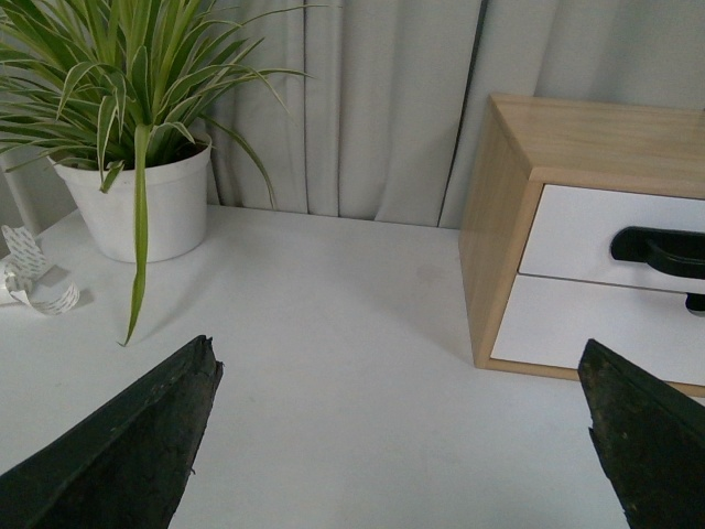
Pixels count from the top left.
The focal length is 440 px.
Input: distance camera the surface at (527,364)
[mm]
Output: approximately 429 mm
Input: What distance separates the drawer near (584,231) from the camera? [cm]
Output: approximately 34.4 cm
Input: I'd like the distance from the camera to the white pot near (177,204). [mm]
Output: approximately 559 mm
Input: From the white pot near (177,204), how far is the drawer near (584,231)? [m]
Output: approximately 0.462 m
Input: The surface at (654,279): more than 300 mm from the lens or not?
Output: yes
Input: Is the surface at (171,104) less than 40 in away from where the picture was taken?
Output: yes
